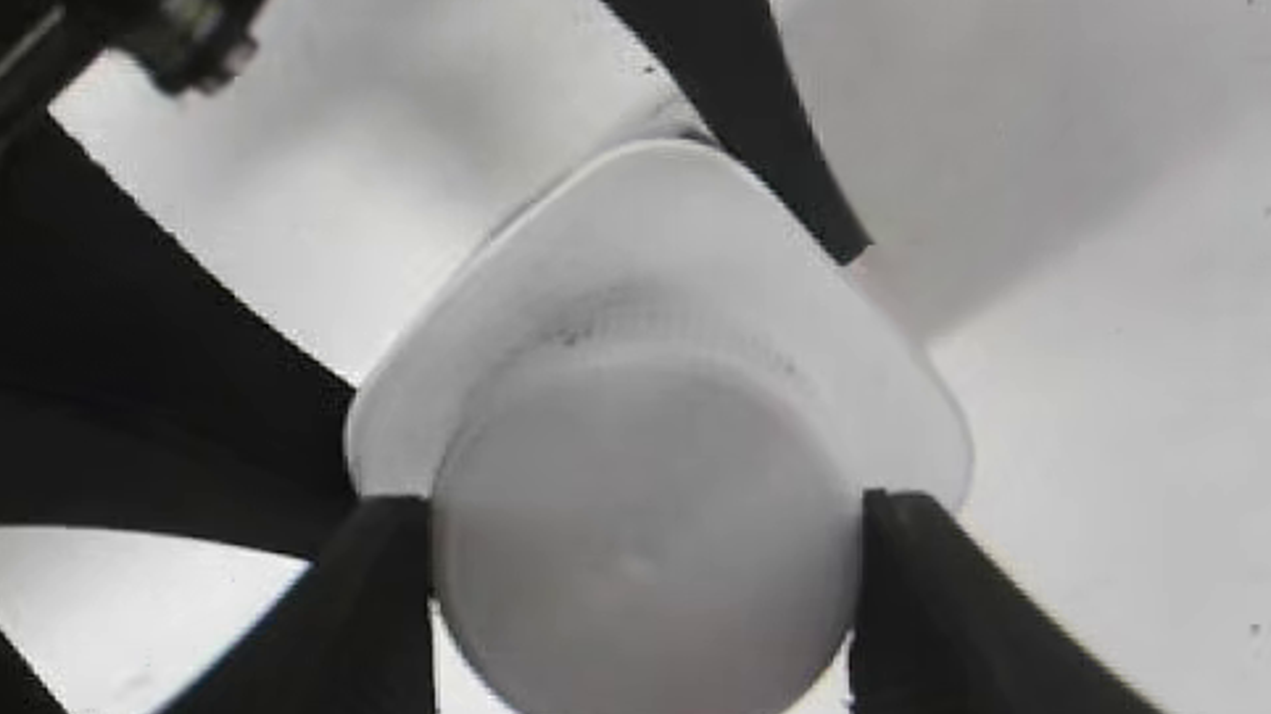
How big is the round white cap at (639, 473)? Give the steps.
Real span: about 5.7 cm
Opposite edges: (465, 660), (835, 263)
Span in pixels = sqrt((835 - 465)^2 + (660 - 263)^2) = 543 px
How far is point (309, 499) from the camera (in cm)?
14.7
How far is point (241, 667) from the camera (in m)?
0.088
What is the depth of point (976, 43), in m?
0.219
